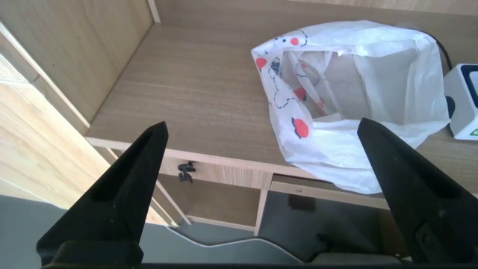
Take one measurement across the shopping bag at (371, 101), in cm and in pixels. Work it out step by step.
Physical size ≈ 27.4 cm
Edge pixels: (272, 129), (443, 81)
Size in pixels = sqrt((443 - 272)^2 + (129 - 81)^2) = 178 px
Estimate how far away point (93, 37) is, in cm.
40.6
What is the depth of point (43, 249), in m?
0.066
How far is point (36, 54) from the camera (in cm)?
31.5
